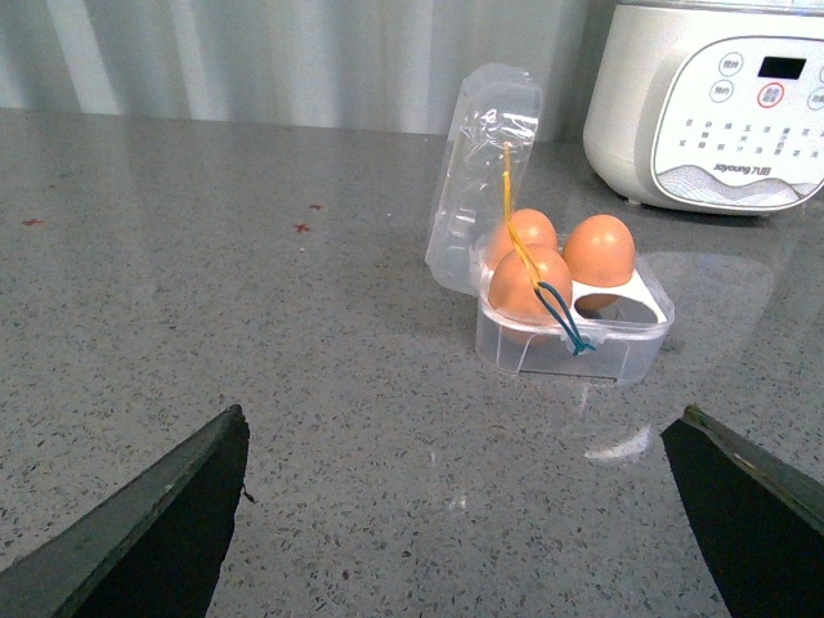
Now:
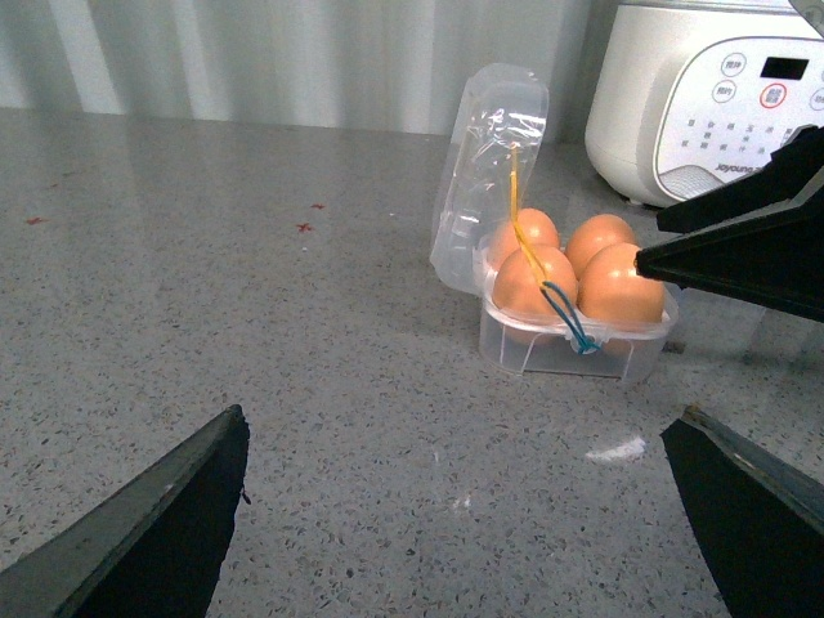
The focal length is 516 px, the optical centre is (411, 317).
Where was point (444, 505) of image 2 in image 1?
[441, 506]
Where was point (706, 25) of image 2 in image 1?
[703, 24]
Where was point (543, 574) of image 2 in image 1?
[540, 576]
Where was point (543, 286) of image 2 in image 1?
[538, 286]
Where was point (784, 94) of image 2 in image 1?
[782, 93]
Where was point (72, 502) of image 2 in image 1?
[68, 504]
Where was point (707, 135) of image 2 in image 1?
[705, 135]
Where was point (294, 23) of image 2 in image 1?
[291, 23]
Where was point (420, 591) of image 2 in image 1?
[416, 593]
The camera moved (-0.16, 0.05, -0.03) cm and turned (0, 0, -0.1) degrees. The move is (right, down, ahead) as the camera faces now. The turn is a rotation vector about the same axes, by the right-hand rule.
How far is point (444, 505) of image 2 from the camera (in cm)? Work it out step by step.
Same point in image 1: (441, 506)
Lens distortion: small
With the camera's turn undone = (441, 506) rotated by (0, 0, 0.1) degrees = (441, 506)
Shift in x = 441 − 444 = -3 px, too small to triangulate
Depth ≈ 20.0 cm
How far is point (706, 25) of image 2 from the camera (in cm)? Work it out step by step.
Same point in image 1: (703, 24)
Lens distortion: small
With the camera's turn undone = (703, 24) rotated by (0, 0, 0.1) degrees = (704, 25)
Shift in x = 704 − 706 = -2 px, too small to triangulate
Depth ≈ 39.1 cm
